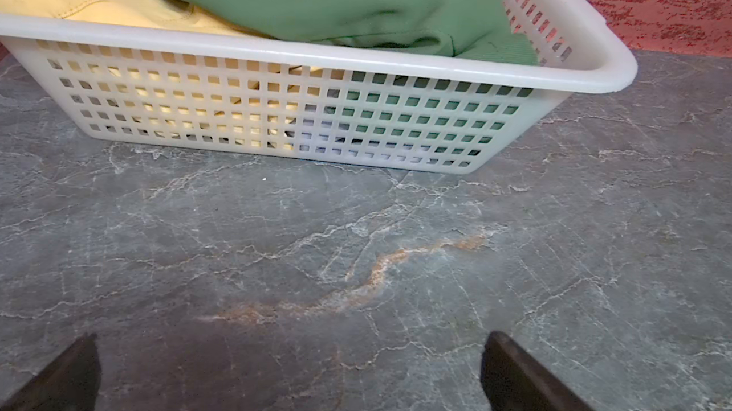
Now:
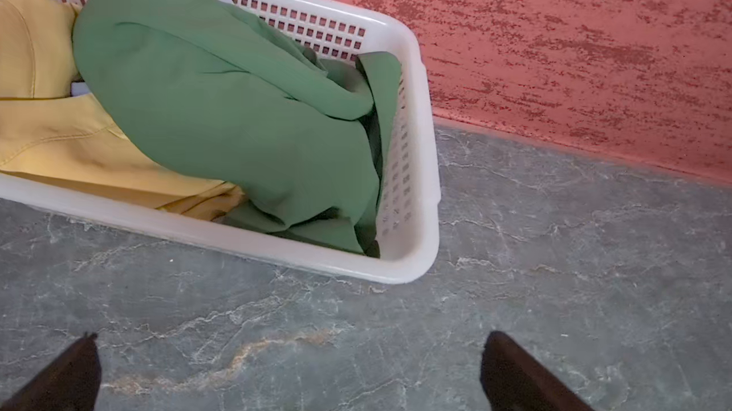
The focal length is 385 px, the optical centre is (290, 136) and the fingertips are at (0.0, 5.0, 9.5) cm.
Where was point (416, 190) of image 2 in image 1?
[568, 21]
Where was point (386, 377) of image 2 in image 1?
[571, 277]
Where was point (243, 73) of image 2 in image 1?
out of view
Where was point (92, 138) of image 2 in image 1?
[163, 22]
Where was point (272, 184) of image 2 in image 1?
out of view
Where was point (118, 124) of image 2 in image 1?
[191, 7]
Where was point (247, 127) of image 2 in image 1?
out of view
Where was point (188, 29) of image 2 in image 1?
out of view
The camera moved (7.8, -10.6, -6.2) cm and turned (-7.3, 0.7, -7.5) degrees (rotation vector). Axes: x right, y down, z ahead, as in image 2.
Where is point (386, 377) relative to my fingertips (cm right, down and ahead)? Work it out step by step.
In image 1: (571, 277)
Lens distortion: small
With the camera's turn undone = (571, 277) rotated by (7.3, -0.7, 7.5) degrees = (536, 256)
Disparity in x = 536 - 386 = 150 px
Pixels from centre = 536 - 290 = 246 px
Depth = (focal length · move right - pixels from centre · move ahead) / disparity = (385 · 7.8 - 246 · (-6.2)) / 150 = (3003 - (-1525.2)) / 150 = 4528.2 / 150 = 30.2 cm
Right of the camera ≈ 7.5 cm
Down from the camera ≈ 17.8 cm
Offset = (right, down, depth) - fingertips = (7.5, 17.8, 30.2) - (0.0, 5.0, 9.5) = (7.5, 12.8, 20.7) cm
If I closed now, would that point be between the fingertips? no
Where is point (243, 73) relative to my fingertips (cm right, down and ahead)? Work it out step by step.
In image 1: out of view, so can't triangulate
Depth by eye ≈ 28.1 cm
Right of the camera ≈ -3.5 cm
Down from the camera ≈ -4.3 cm
Offset = (right, down, depth) - fingertips = (-3.5, -4.3, 28.1) - (0.0, 5.0, 9.5) = (-3.5, -9.3, 18.6) cm
If I closed now, would that point be between the fingertips? no
